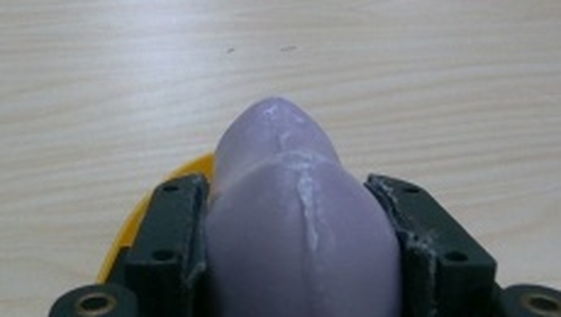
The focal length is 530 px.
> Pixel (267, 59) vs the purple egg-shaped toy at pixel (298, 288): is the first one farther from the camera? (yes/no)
Yes
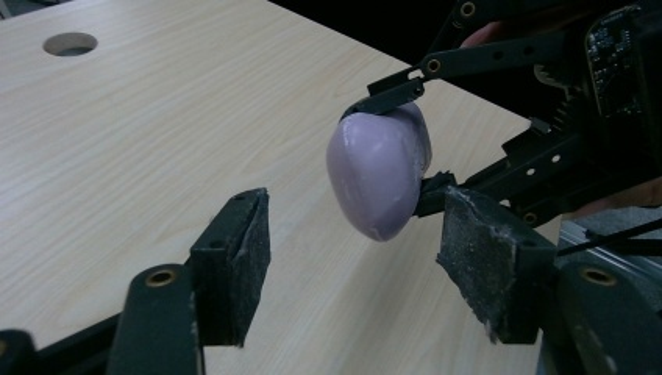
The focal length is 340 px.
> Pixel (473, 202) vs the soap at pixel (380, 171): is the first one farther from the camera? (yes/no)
No
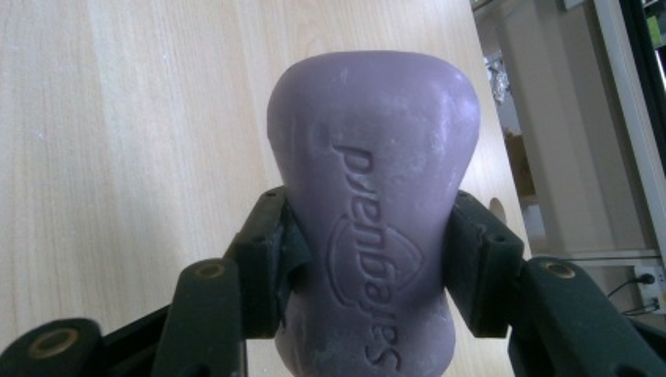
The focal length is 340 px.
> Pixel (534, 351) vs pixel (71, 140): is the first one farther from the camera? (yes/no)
No
